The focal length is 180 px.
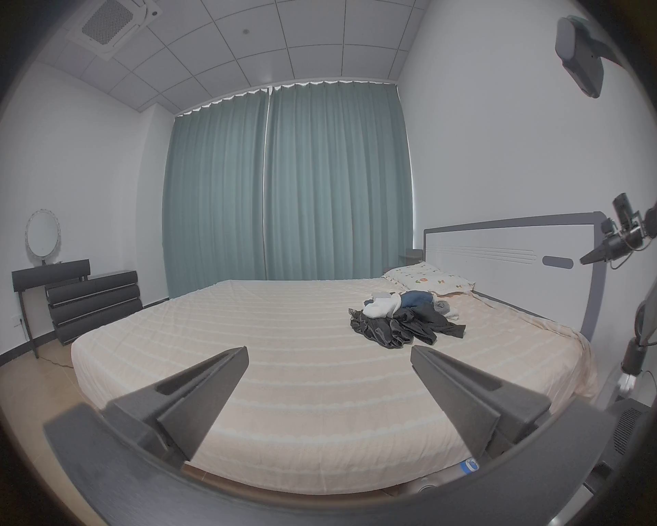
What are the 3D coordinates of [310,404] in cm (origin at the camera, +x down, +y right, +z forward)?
(30.5, -3.7, 31.9)

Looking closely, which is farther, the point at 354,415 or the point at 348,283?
the point at 348,283

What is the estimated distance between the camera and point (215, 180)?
186.9cm

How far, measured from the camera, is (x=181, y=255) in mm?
1995

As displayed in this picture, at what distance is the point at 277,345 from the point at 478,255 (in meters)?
1.180

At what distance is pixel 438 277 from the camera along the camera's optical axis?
1.045m

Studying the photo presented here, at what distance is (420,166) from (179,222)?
3021 millimetres

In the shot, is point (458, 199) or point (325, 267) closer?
point (458, 199)

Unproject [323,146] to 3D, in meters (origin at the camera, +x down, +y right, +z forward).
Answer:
(-1.320, -0.049, 1.804)

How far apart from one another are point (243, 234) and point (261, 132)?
50.47 inches

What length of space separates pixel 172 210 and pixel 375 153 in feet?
8.990

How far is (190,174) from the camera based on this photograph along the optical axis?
1.859 m

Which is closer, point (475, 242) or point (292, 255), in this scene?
point (475, 242)

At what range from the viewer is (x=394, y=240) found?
1944 millimetres

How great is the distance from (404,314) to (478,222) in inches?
32.31

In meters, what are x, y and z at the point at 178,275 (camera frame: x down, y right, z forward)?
(0.184, -2.100, 2.031)

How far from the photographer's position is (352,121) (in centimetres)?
175.5

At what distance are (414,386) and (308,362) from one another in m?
0.292

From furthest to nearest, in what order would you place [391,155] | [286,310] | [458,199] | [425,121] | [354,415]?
[391,155] → [425,121] → [458,199] → [286,310] → [354,415]

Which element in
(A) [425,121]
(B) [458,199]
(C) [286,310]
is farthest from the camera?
(A) [425,121]

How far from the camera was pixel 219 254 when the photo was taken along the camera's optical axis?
77.96 inches

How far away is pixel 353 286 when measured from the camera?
136.4 centimetres

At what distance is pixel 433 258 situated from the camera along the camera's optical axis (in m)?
1.420
